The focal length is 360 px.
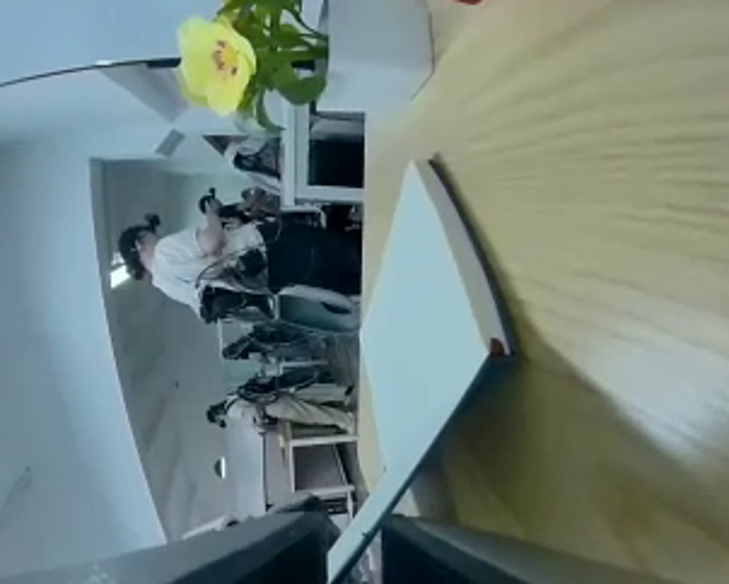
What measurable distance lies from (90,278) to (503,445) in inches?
126.18

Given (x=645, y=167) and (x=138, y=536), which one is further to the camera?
(x=138, y=536)

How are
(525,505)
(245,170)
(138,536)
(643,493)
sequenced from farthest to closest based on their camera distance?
(138,536)
(245,170)
(525,505)
(643,493)

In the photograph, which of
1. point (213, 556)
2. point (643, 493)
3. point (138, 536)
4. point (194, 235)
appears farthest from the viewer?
point (138, 536)

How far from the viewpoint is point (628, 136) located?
0.096 m

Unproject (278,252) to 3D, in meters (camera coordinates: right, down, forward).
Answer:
(-0.392, -0.187, 1.659)

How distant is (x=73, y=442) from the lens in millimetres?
2712

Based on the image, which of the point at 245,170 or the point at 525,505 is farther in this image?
the point at 245,170

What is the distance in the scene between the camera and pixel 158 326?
4617 mm

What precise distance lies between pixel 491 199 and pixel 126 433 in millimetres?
3736

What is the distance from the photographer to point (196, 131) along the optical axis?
8.188 feet

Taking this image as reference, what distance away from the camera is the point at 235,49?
0.587ft

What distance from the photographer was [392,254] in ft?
0.944

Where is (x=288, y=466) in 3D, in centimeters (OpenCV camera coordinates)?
(-80.2, 183.7, 352.2)

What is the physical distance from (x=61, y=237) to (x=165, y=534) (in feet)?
10.736

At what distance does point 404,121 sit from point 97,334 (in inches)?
127.02

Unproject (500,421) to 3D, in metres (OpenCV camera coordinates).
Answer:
(0.067, 0.061, 0.164)

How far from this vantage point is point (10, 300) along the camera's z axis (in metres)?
2.296

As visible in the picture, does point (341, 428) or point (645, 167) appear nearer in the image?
point (645, 167)

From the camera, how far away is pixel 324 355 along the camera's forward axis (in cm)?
533.9

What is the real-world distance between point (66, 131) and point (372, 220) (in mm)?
2808

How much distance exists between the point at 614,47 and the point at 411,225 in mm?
157

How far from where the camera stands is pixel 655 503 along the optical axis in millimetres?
80
